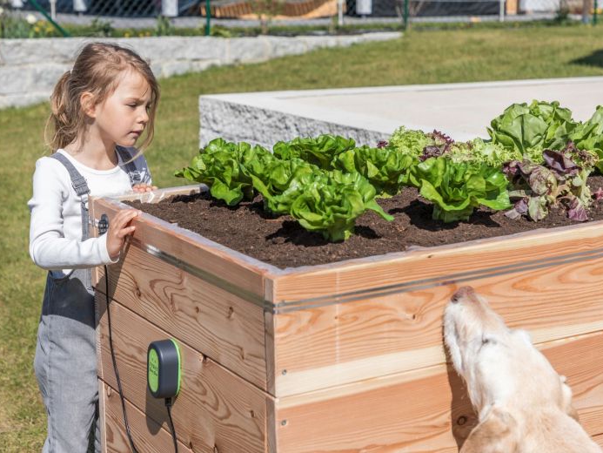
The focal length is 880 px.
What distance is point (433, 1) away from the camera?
2250 cm

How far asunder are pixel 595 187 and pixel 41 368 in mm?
2357

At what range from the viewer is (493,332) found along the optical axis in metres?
2.53

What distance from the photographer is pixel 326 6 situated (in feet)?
72.0

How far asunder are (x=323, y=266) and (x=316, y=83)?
1029 centimetres

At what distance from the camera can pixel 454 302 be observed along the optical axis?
2.59 m

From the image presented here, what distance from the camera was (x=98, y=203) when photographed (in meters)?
3.43

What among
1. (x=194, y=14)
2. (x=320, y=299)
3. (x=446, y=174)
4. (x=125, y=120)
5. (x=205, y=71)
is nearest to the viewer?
(x=320, y=299)

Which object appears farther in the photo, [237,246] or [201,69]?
[201,69]

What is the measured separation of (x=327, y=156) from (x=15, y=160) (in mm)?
7525

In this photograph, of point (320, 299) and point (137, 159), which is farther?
point (137, 159)

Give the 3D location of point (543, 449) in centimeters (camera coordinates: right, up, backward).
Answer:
(68, -62, -245)

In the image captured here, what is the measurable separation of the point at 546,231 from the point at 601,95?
6.10m

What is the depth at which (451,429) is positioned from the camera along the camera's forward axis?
272cm

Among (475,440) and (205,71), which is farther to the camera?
(205,71)

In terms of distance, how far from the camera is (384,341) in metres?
2.51

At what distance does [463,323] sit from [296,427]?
0.56 metres

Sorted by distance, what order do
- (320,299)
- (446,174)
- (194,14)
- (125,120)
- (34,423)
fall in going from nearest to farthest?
(320,299) → (446,174) → (125,120) → (34,423) → (194,14)

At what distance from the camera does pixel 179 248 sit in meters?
2.79

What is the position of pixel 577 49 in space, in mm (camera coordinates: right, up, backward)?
(4663, 2993, -14849)

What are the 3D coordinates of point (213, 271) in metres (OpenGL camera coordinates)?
(-0.26, -0.13, -2.60)

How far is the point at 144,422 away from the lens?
3223 millimetres

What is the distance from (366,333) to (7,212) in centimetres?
657
